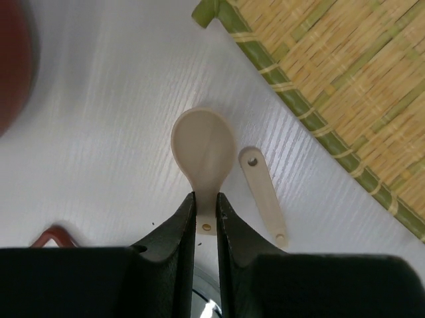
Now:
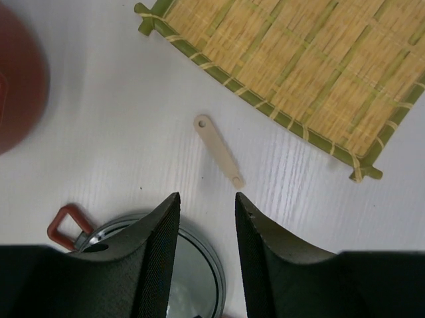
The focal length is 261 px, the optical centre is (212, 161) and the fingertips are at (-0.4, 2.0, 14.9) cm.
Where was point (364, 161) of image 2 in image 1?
out of view
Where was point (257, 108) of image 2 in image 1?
[337, 158]
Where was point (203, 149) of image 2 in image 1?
[245, 193]
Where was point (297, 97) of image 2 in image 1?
[395, 152]
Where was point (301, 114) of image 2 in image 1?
[393, 176]
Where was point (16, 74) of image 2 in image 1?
out of view
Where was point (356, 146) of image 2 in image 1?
out of view
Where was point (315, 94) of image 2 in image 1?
[421, 153]
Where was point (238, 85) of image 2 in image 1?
[319, 123]
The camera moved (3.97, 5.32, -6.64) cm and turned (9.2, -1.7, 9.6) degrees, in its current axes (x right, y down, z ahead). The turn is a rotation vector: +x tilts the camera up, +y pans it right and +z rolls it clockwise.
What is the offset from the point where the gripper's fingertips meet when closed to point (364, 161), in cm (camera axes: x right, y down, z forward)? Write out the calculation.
In image 1: out of view, so can't triangulate
Depth ≈ 19.9 cm
Right of the camera = (x - centre x) × depth / focal length = (364 - 212) × 19.9 / 261 = 11.6 cm
Down from the camera = (y - centre y) × depth / focal length = (161 - 161) × 19.9 / 261 = 0.0 cm
Offset = (right, down, depth) - fingertips = (11.6, 0.0, 19.9) - (-0.4, 2.0, 14.9) = (12.0, -2.0, 5.0) cm
Between the fingers? no
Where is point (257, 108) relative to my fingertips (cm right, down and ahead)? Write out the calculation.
In image 1: (337, 158)
Lens distortion: small
Without the rotation = (337, 158) rotated by (-9.2, 1.7, -9.6) degrees = (348, 178)
Disparity in x = 348 - 257 = 91 px
Pixels from centre = 348 - 212 = 136 px
Depth = (focal length × move right - pixels from centre × move ahead) / disparity = (261 × 3.97 - 136 × (-6.64)) / 91 = (1036.17 - (-903.04)) / 91 = 1939.21 / 91 = 21.3 cm
Right of the camera = (x - centre x) × depth / focal length = (257 - 212) × 21.3 / 261 = 3.7 cm
Down from the camera = (y - centre y) × depth / focal length = (108 - 161) × 21.3 / 261 = -4.3 cm
Offset = (right, down, depth) - fingertips = (3.7, -4.3, 21.3) - (-0.4, 2.0, 14.9) = (4.1, -6.3, 6.4) cm
Between the fingers? no
